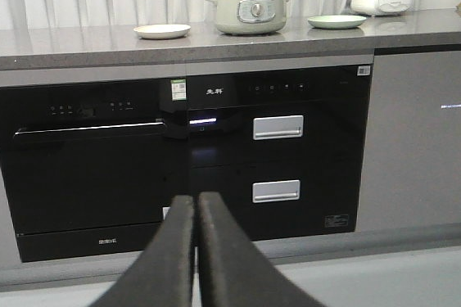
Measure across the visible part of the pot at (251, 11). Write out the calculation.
Actual size ≈ 23.0 cm
Opposite edges: (215, 14), (286, 10)
Size in pixels = √((286 − 215)² + (14 − 10)²) = 71 px
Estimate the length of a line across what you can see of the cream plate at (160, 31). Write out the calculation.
Actual size ≈ 16.9 cm
Opposite edges: (136, 31), (187, 31)
Size in pixels = 187 − 136 = 51 px
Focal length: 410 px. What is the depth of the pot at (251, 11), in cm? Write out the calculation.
Depth = focal length × actual size ÷ size in pixels = 410 × 23.0 ÷ 71 = 132.8 cm
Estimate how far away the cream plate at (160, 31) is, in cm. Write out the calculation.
Depth = focal length × actual size ÷ size in pixels = 410 × 16.9 ÷ 51 = 135.9 cm
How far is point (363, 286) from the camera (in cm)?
139.7
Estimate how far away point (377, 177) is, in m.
1.437
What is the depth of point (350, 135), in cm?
137.2
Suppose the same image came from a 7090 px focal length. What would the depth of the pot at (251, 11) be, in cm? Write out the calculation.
Depth = focal length × actual size ÷ size in pixels = 7090 × 23.0 ÷ 71 = 2296.8 cm
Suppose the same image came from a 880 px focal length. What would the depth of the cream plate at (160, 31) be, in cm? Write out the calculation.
Depth = focal length × actual size ÷ size in pixels = 880 × 16.9 ÷ 51 = 291.6 cm
